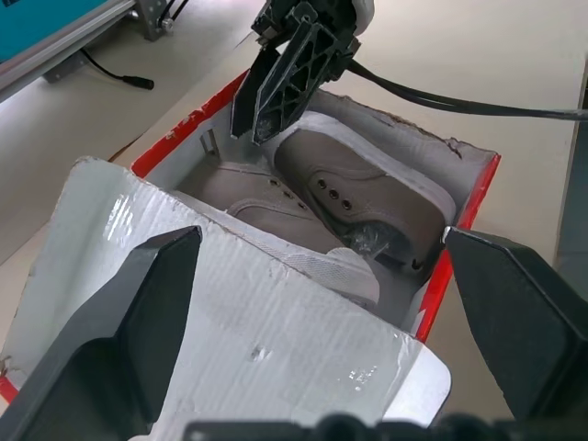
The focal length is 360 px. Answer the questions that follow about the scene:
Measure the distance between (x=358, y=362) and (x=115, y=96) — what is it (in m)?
0.39

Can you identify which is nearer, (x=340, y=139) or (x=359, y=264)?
(x=359, y=264)

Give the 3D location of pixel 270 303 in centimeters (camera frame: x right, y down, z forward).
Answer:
(-1.1, 4.2, 18.4)

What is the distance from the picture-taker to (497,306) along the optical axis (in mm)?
78

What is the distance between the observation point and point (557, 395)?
63 millimetres

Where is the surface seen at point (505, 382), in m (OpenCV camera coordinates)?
(0.046, 0.034, 0.075)

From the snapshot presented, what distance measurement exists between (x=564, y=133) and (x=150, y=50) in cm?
47.6

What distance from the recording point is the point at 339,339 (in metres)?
0.17

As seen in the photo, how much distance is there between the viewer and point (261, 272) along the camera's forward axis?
187 mm

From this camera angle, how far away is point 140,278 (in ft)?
0.23

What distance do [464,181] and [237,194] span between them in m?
0.15

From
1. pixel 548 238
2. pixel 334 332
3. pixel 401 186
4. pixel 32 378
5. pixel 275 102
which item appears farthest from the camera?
pixel 548 238

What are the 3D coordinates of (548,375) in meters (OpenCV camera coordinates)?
(0.047, 0.028, 0.065)

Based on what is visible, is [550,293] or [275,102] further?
[275,102]

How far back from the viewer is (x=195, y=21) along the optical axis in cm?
47.7

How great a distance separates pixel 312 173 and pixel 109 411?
21.0 cm

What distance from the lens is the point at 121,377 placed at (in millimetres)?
63

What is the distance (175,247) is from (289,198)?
17.3cm

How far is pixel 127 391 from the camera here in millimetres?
65

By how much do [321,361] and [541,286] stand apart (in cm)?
12.3

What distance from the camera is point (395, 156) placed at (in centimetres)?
25.6

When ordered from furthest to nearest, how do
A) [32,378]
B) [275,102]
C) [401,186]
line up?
[401,186], [275,102], [32,378]
